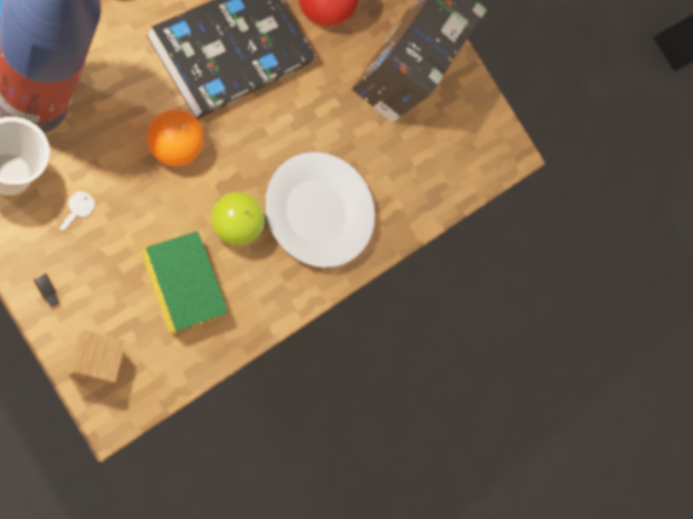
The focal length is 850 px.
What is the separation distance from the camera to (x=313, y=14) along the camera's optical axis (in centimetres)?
107.5

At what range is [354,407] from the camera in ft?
5.879

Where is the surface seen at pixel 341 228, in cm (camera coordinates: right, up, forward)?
(-0.7, 3.8, 107.3)

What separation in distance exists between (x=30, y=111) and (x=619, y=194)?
5.532ft

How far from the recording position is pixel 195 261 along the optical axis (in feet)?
3.136

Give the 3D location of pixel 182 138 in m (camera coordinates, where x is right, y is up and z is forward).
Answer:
(-0.186, 0.138, 0.946)

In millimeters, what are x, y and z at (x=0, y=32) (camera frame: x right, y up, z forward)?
(-322, 212, 755)

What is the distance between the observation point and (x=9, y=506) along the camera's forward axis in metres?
1.466

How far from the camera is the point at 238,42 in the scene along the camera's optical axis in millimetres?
1038

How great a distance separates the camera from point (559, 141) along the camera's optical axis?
2169 mm

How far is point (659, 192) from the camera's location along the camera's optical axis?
227.1 cm

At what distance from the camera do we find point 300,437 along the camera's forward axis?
5.667 feet

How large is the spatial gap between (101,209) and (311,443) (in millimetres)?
920

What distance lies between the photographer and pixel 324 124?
1097 mm
